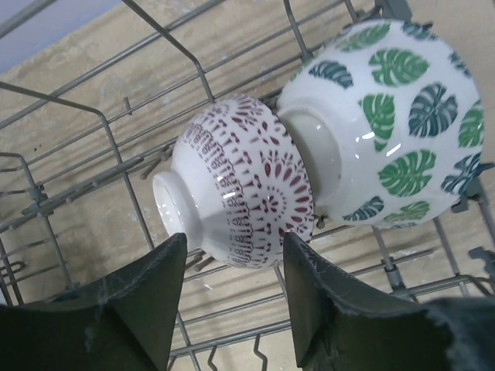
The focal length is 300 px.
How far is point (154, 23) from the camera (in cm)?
19.4
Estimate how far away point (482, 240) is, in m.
0.254
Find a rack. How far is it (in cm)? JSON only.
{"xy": [116, 174], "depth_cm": 28.1}
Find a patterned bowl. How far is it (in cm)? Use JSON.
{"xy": [380, 114], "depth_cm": 12.5}
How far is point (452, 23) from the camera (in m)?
0.252
